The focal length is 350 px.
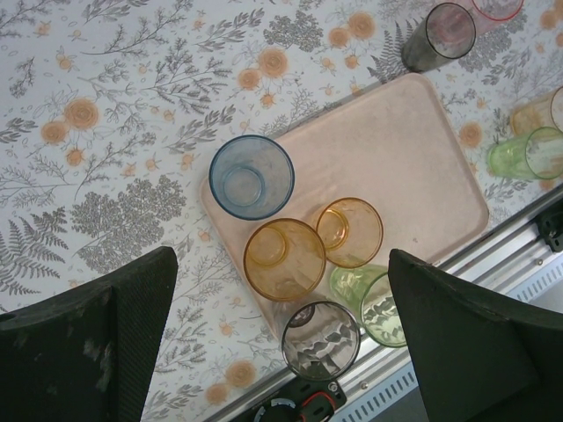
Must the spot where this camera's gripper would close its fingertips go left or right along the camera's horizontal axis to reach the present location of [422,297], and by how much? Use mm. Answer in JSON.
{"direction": "right", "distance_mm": 46}

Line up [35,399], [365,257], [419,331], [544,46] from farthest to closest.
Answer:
[544,46], [365,257], [419,331], [35,399]

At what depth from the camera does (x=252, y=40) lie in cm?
47.6

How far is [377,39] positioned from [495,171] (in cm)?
27.5

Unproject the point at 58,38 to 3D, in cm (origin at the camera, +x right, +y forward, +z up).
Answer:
(-27.9, 43.3, 22.0)

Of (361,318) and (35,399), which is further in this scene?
(361,318)

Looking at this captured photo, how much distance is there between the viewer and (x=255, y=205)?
470 mm

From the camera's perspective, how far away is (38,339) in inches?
2.57

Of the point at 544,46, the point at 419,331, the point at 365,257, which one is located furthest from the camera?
the point at 544,46

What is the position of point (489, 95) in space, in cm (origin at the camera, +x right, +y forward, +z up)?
(33.6, 54.2, 18.5)

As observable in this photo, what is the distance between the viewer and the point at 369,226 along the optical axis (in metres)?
0.432

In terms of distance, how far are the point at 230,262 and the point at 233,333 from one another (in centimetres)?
9.9

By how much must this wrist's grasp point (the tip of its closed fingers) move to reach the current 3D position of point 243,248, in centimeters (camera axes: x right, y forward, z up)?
(-4.9, 32.1, -3.1)

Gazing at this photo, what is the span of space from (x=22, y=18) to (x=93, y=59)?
0.303ft

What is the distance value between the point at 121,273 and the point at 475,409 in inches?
4.12

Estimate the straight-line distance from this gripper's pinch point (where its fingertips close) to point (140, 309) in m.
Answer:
0.061

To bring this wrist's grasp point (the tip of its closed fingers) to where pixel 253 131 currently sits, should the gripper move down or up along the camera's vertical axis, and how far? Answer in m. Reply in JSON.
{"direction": "up", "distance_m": 0.130}

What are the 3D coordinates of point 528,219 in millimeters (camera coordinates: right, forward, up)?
(408, 557, -12)

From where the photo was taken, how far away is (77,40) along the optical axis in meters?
0.437

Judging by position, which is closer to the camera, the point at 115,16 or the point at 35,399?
the point at 35,399

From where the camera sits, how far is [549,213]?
0.555 m

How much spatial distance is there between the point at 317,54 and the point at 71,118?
1.119ft

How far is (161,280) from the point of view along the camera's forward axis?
0.131m

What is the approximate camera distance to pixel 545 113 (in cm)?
47.7

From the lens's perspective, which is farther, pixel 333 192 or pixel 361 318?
pixel 333 192

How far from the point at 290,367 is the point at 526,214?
471 mm

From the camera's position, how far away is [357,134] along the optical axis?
1.639ft
